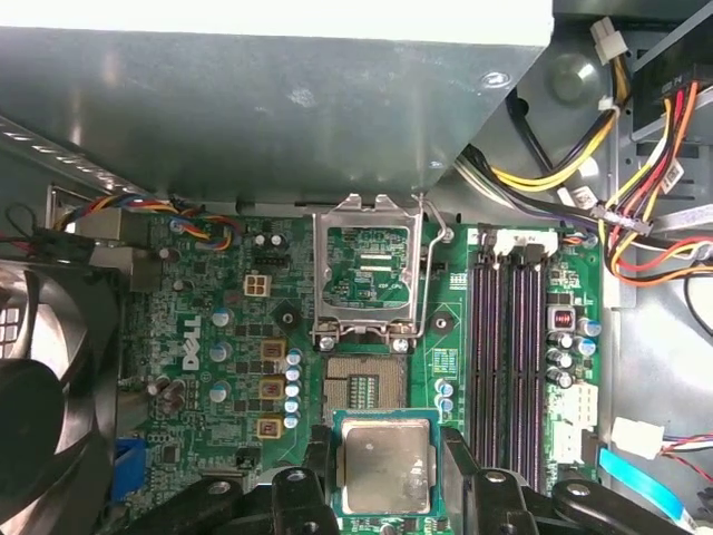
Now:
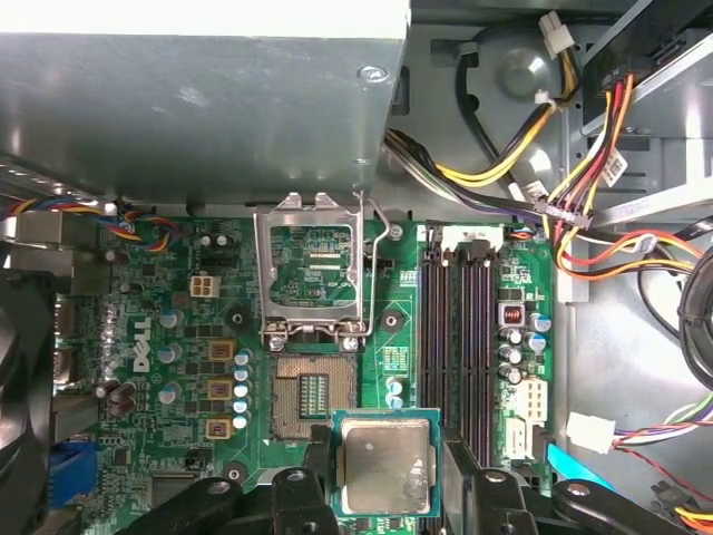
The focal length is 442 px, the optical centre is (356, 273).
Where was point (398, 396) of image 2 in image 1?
[448, 398]
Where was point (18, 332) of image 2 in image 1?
[88, 328]
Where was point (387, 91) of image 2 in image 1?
[500, 97]
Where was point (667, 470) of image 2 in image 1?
[711, 477]
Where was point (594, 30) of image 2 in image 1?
[645, 37]
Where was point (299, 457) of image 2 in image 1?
hidden
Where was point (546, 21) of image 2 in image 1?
[599, 27]
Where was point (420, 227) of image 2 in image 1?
[471, 231]
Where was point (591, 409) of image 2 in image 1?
[635, 414]
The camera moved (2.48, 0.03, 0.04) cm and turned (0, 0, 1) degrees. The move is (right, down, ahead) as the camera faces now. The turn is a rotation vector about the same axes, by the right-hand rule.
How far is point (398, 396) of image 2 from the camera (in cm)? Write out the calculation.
In image 1: (448, 398)
Lens distortion: small
With the camera's turn undone = (448, 398) rotated by (0, 0, -1) degrees = (450, 396)
Parallax in x = 450 − 398 = 52 px
Pixels from centre = 450 − 356 = 94 px
Depth = (focal length × move right − pixels from centre × move ahead) ÷ parallax = (442 × 2.48 − 94 × 0.04) ÷ 52 = (1096.16 − 3.76) ÷ 52 = 1092.4 ÷ 52 = 21.0 cm
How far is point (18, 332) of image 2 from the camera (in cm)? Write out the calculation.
In image 1: (88, 328)
Lens distortion: small
With the camera's turn undone = (88, 328) rotated by (0, 0, -1) degrees = (89, 333)
Parallax in x = 89 − 18 = 71 px
Pixels from centre = 89 − 356 = -267 px
Depth = (focal length × move right − pixels from centre × move ahead) ÷ parallax = (442 × 2.48 − (-267) × 0.04) ÷ 71 = (1096.16 − (-10.68)) ÷ 71 = 1106.84 ÷ 71 = 15.6 cm
